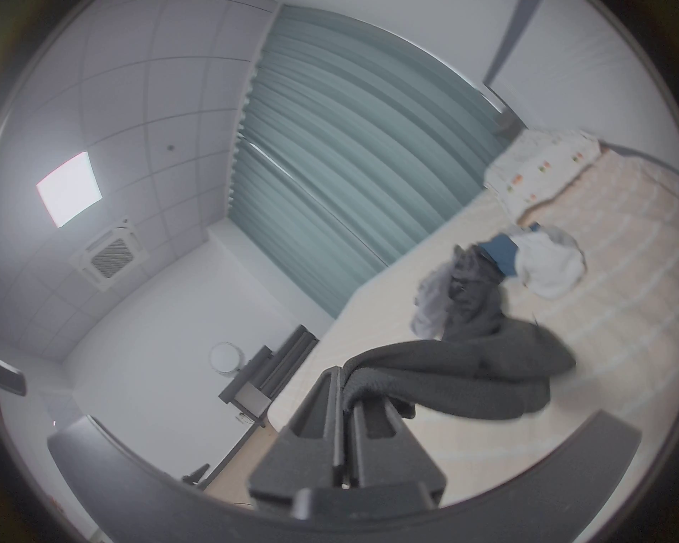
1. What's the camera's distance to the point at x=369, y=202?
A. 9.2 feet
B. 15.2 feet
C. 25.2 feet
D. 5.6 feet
D
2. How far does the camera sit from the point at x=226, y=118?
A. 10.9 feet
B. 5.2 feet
B
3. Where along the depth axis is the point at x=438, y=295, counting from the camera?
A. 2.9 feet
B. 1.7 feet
B
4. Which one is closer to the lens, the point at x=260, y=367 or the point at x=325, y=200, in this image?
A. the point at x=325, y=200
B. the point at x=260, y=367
A
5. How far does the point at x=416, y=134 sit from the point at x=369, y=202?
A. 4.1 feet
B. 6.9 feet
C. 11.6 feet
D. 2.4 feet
D
